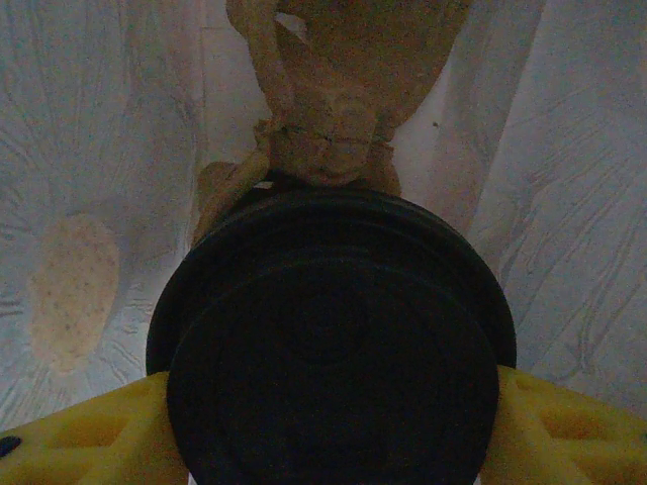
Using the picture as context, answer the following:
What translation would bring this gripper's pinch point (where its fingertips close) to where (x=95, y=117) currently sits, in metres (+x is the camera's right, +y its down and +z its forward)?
(-0.072, -0.074, 0.027)

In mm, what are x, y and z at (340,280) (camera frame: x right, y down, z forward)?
(3, 7, 71)

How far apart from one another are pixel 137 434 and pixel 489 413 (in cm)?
6.8

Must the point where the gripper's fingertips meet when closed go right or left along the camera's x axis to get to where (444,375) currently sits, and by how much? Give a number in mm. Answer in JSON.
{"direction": "right", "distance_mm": 22}

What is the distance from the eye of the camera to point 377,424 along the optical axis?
0.255ft

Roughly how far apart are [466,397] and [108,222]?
0.387ft

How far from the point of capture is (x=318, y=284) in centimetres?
7.2

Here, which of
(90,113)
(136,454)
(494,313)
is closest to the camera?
(136,454)

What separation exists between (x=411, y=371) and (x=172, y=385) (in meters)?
0.046

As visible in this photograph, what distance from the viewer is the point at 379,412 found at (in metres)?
0.077

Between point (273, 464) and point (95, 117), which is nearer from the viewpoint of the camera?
point (273, 464)

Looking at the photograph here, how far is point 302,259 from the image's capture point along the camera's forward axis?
7.1 centimetres

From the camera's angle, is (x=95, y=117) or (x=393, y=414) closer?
(x=393, y=414)

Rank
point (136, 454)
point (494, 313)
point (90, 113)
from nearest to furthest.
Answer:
point (136, 454) < point (494, 313) < point (90, 113)

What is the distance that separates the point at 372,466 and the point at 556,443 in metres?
0.035

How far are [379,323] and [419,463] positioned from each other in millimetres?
32

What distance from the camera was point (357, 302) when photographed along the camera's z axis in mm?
73

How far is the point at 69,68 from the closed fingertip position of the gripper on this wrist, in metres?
0.120

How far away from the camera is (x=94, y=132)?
4.81 inches

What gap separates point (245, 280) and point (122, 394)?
37 mm

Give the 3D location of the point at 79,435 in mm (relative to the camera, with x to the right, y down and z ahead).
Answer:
(-45, 35, 71)

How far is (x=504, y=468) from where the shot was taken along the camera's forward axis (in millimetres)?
77

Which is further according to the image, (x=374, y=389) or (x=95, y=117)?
(x=95, y=117)

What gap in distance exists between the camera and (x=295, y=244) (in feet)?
0.264

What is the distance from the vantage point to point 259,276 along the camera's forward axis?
71 mm

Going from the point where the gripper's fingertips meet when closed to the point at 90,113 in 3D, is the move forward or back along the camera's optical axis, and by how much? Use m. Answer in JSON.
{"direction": "forward", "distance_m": 0.027}

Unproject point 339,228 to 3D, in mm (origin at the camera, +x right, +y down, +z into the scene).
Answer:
(3, -3, 81)
